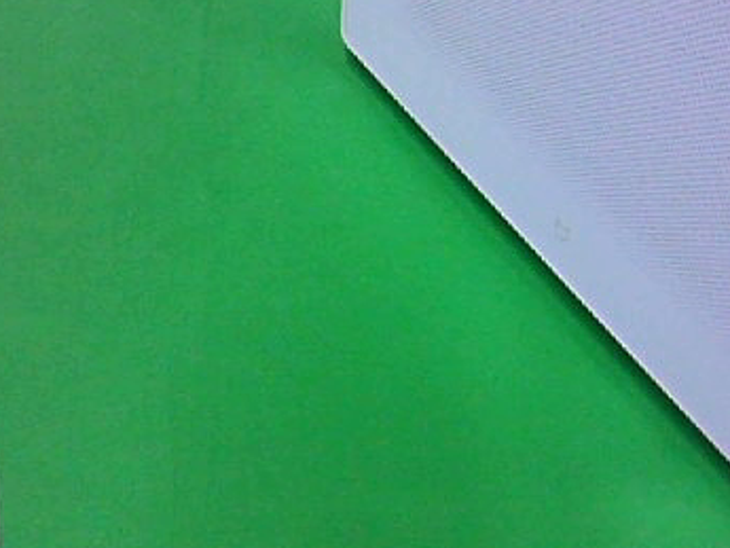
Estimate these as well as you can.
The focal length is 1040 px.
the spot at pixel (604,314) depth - 420 mm
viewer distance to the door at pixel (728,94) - 311 mm
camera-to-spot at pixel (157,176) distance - 484 mm
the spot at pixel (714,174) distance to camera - 331 mm
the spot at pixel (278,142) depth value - 497 mm
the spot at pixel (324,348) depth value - 426 mm
